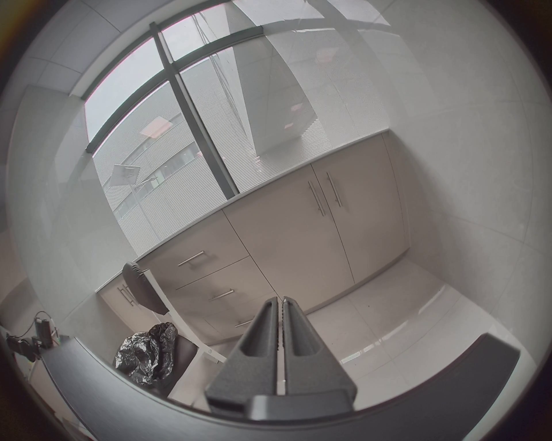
> Is the surface at 385,245 set back farther from the camera than the surface at 220,201? Return a boolean.
false
> How far from the surface at 220,201 is the surface at 231,340? Reply in plain English.
Close to 95.9 centimetres.
> Give me the range from the camera to the surface at 231,340. Reply in plain English.
I'd estimate 81.9 centimetres.
> The surface at 275,239 is how far from the camera? Reply in plain English.
It's 58.8 centimetres away.
> From this vantage point, how far off is the surface at 268,274? Reply in plain English.
Depth: 63.1 centimetres.
